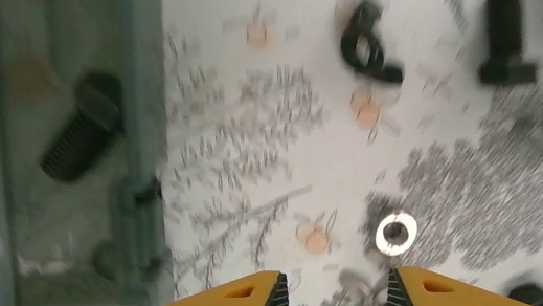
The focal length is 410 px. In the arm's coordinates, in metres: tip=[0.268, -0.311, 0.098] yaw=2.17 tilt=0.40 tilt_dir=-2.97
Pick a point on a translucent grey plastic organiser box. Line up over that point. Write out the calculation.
Translucent grey plastic organiser box: at (136, 204)
Spot straight below the gripper: (303, 199)
Gap right in the picture ≈ -0.056 m
Gap up in the picture ≈ 0.012 m
Picture right, in the arm's axes = (cos(yaw), sin(yaw)) = (cos(2.17), sin(2.17)) = (-0.564, 0.826)
Picture up, in the arm's axes = (-sin(yaw), cos(yaw)) = (-0.826, -0.564)
Move = gap right × picture right + gap up × picture up = -0.056 × (-0.564, 0.826) + 0.012 × (-0.826, -0.564) = (0.022, -0.053) m
Goal = tip + move = (0.268, -0.311) + (0.022, -0.053) = (0.290, -0.364) m
Distance to move = √(0.022² + (-0.053)²) = 0.057 m
Lined up to begin with (within 0.02 m)? 0.057 ≥ 0.02, so no
